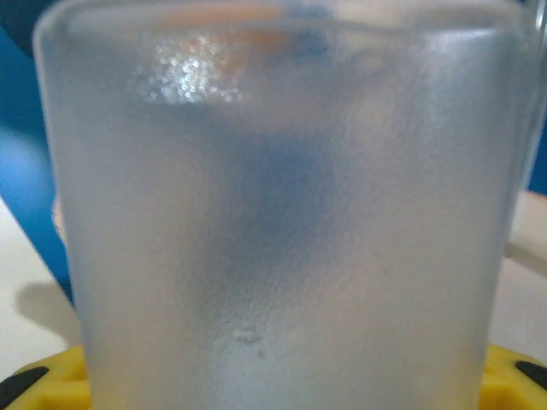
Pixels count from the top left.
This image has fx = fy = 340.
In the real scene, the surface at column 520, row 280 and the surface at column 516, row 303 are separated by 3in, point to point.
In the real scene, the surface at column 508, row 297 and the surface at column 8, row 280 are separated by 31in, point to point.
The distance from the camera to the surface at column 6, row 298 is 15in.
Seen from the camera, the surface at column 520, row 280 lies at a depth of 26in.
